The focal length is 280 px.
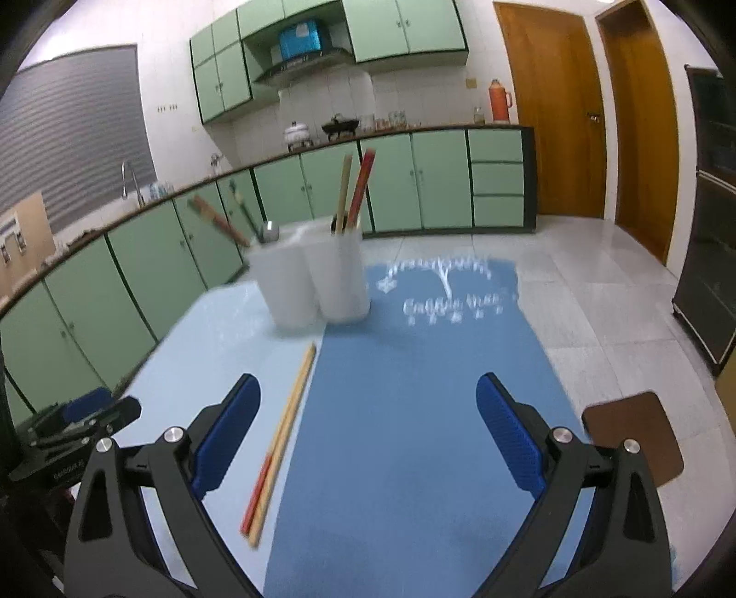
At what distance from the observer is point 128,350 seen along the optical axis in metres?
1.067

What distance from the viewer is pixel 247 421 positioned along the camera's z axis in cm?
9.4

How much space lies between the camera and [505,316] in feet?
1.054

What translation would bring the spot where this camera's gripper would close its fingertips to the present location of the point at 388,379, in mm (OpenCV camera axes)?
(19, 42, 146)

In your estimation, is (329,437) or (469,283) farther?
(469,283)

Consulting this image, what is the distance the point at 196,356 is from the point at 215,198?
1733 mm

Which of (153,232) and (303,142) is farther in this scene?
(303,142)

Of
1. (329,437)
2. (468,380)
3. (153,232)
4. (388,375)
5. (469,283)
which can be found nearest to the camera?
(329,437)

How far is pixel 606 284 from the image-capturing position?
1109mm

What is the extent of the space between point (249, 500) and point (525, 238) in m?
1.996

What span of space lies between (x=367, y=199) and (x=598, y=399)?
5.982 ft

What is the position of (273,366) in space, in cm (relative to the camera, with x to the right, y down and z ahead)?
(-11.5, 7.8, 31.8)

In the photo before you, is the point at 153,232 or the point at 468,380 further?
the point at 153,232

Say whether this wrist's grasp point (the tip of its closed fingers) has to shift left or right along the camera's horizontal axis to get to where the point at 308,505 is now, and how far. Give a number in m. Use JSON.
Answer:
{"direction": "left", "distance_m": 0.048}

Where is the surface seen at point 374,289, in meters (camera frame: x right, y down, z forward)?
(0.008, -0.018, 0.427)

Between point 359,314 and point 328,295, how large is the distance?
0.158ft

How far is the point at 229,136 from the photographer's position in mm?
2274

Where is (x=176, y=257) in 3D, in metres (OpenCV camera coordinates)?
(-1.131, -0.253, 1.367)

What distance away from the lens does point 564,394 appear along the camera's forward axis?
0.686 feet

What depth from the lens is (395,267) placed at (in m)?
0.477

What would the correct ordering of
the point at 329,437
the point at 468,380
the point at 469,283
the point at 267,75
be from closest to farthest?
1. the point at 329,437
2. the point at 468,380
3. the point at 469,283
4. the point at 267,75

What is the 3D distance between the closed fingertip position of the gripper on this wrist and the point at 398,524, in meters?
0.123

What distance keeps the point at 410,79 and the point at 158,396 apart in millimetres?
2497

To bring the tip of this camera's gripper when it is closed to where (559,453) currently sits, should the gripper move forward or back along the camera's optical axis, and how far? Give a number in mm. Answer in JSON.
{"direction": "back", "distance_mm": 73}

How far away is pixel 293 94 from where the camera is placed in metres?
2.006

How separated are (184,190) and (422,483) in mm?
1869

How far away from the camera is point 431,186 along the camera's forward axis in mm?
1763
